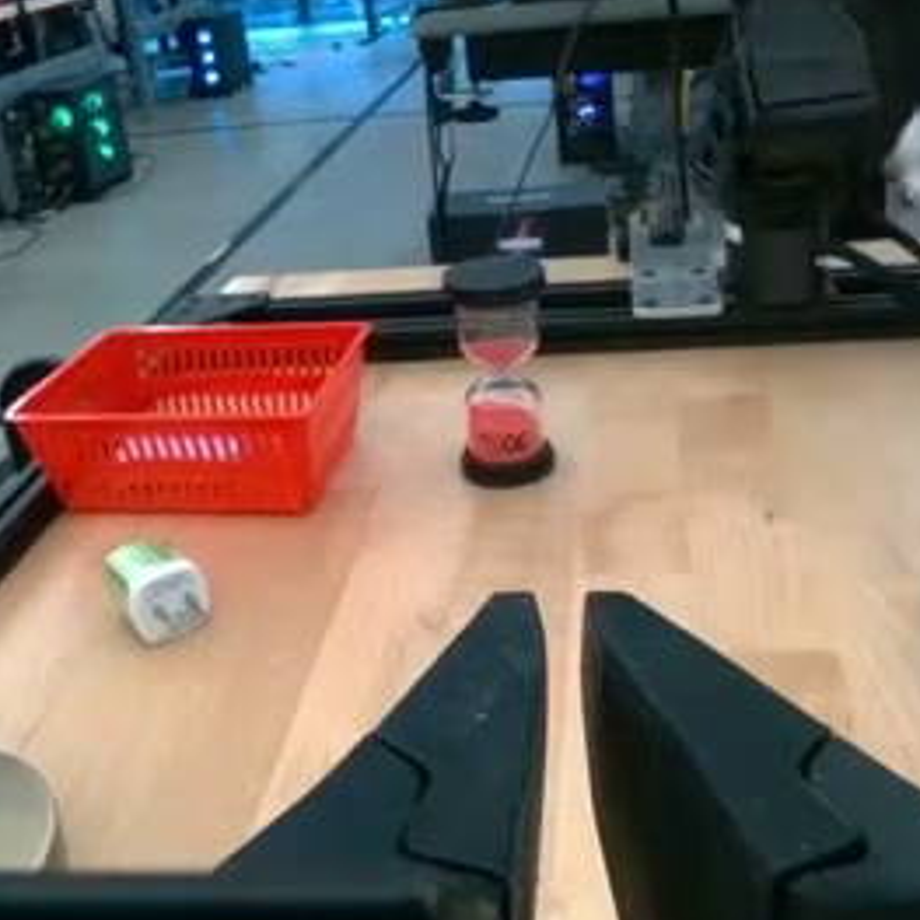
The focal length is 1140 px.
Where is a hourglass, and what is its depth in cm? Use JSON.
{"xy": [494, 285], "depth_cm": 50.2}
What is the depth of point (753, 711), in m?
0.078
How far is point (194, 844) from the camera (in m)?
0.350
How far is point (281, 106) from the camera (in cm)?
527.3
